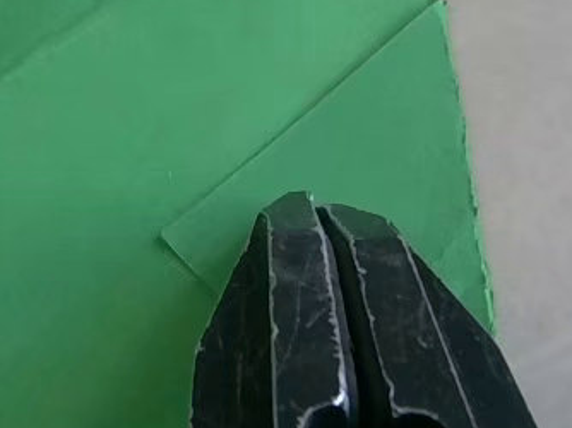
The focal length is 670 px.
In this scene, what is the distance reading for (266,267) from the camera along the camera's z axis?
2.87 inches

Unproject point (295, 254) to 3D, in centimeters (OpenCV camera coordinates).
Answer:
(0.1, 0.4, 7.4)

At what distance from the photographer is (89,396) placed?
9.5 centimetres

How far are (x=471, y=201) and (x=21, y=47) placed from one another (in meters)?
0.09

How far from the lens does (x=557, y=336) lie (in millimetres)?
102

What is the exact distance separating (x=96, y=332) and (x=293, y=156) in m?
0.04

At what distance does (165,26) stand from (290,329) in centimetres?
7.7

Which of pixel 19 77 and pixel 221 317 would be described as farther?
pixel 19 77

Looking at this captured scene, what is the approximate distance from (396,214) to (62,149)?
5.6 cm

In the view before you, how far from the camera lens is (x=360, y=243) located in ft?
0.25

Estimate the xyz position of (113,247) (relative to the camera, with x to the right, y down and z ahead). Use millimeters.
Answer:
(-27, 5, 105)

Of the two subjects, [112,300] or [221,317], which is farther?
[112,300]

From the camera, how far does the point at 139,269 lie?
0.10 meters

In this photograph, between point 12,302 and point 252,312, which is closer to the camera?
point 252,312

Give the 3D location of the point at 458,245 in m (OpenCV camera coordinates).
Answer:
(0.028, 0.005, 0.110)

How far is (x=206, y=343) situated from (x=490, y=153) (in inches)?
2.65

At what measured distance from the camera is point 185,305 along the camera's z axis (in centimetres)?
10.2

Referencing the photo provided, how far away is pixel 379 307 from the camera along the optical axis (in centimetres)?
6.8

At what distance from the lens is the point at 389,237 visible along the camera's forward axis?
7.8 centimetres

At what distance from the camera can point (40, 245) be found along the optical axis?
0.10 m

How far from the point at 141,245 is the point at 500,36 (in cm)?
7.7
